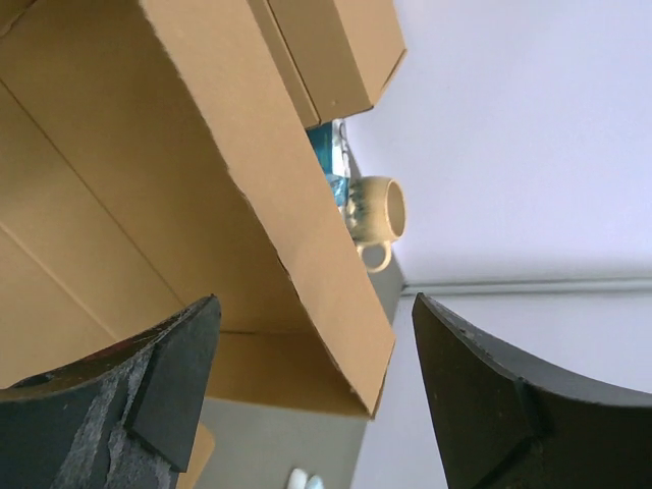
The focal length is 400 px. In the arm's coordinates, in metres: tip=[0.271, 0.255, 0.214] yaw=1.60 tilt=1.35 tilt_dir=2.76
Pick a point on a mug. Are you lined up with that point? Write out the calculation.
Mug: at (377, 203)
Going straight down, the gripper lands at: (37, 315)
Gap right in the image ~ 0.349 m
Gap up in the image ~ 0.170 m
Image right, in the arm's axes = (cos(yaw), sin(yaw)) = (cos(1.60), sin(1.60)) = (-0.029, 1.000)
Image up, in the arm's axes = (-sin(yaw), cos(yaw)) = (-1.000, -0.029)
Move = gap right * image right + gap up * image up = 0.349 * (-0.029, 1.000) + 0.170 * (-1.000, -0.029) = (-0.180, 0.344) m
New position = tip + move = (0.271, 0.255) + (-0.180, 0.344) = (0.091, 0.599) m
Distance to move = sqrt((-0.180)**2 + 0.344**2) = 0.388 m
Lined up (within 0.02 m)? 0.388 >= 0.02, so no
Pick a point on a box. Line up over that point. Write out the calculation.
Box: at (103, 188)
Going straight down, the gripper lands at: (37, 315)
Gap right in the image ~ 0.020 m
Gap up in the image ~ 0.086 m
Image right, in the arm's axes = (cos(yaw), sin(yaw)) = (cos(1.60), sin(1.60)) = (-0.029, 1.000)
Image up, in the arm's axes = (-sin(yaw), cos(yaw)) = (-1.000, -0.029)
Move = gap right * image right + gap up * image up = 0.020 * (-0.029, 1.000) + 0.086 * (-1.000, -0.029) = (-0.087, 0.018) m
New position = tip + move = (0.271, 0.255) + (-0.087, 0.018) = (0.184, 0.273) m
Distance to move = sqrt((-0.087)**2 + 0.018**2) = 0.089 m
Lined up already (within 0.02 m)? 0.089 >= 0.02, so no
